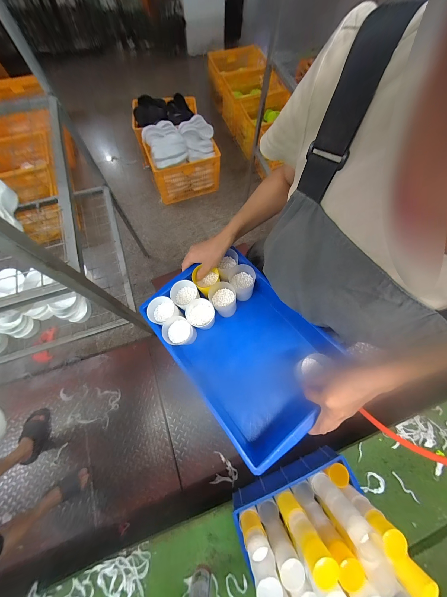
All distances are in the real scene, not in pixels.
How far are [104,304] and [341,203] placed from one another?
74.2 cm

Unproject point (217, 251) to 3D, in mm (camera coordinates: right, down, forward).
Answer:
(-14, -105, 462)

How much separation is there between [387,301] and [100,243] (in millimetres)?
1840

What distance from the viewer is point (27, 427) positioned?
3.654ft

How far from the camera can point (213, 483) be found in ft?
3.418

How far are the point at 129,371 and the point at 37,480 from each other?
26.30 inches

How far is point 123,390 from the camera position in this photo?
3.915ft

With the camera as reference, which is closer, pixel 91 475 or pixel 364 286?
pixel 364 286

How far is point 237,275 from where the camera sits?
52.1 cm

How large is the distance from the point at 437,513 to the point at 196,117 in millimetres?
2984

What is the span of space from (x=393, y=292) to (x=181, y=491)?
4.415ft

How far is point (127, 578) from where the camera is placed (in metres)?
0.665

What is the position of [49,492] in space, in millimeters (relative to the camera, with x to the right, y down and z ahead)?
(-881, 981, 1052)

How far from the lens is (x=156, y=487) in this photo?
3.487 feet

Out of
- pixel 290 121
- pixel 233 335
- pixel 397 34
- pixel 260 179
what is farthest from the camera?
pixel 260 179

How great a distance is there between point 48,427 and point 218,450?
0.951 meters

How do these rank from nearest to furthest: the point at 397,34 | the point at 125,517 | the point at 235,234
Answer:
the point at 397,34 → the point at 235,234 → the point at 125,517

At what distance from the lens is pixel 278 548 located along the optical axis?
53.8 cm

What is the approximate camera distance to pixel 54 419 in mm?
1159

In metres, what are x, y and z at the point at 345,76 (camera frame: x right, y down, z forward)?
(0.109, -0.199, 0.186)

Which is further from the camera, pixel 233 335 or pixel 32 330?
pixel 32 330

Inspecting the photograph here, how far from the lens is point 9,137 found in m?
1.751

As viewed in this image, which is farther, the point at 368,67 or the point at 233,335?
the point at 233,335
